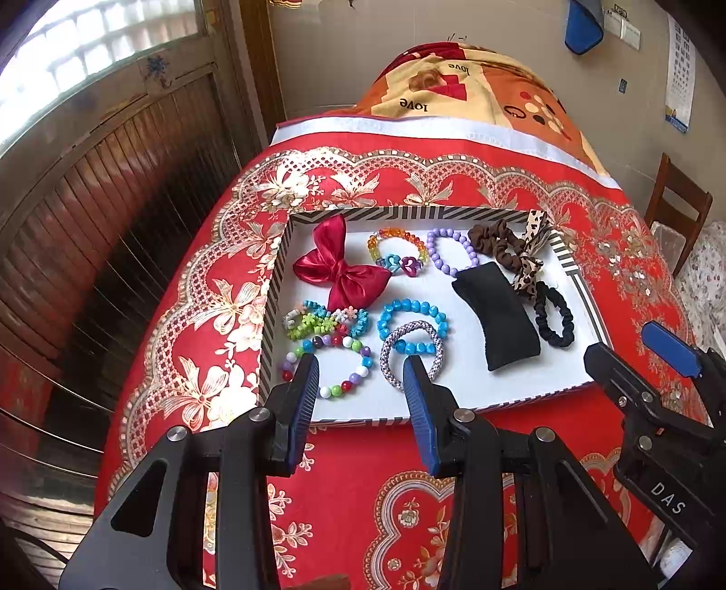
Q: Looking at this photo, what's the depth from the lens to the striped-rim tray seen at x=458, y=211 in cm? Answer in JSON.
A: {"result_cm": 31.0}
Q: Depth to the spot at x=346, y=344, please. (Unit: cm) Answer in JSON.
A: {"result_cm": 24.4}
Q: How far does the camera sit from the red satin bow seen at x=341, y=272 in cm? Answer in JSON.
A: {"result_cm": 27.4}
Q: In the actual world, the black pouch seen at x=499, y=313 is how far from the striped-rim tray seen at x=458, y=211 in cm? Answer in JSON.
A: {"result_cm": 14.3}
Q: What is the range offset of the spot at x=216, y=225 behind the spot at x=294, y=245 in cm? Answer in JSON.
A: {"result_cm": 5.9}
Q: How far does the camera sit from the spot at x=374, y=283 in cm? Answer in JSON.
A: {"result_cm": 25.5}
